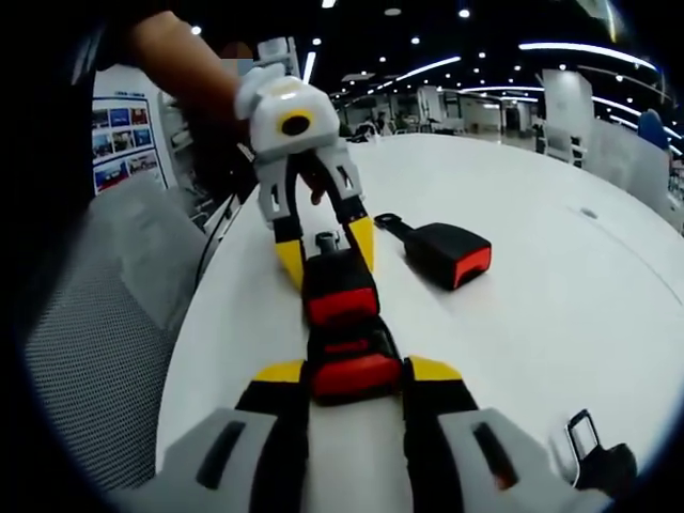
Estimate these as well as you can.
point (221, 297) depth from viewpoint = 21.0 centimeters
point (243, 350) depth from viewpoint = 15.0 centimeters
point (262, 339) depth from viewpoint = 15.7 centimeters
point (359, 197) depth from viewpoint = 19.5 centimeters
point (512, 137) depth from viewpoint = 389.2 centimeters
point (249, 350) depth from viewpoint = 14.9 centimeters
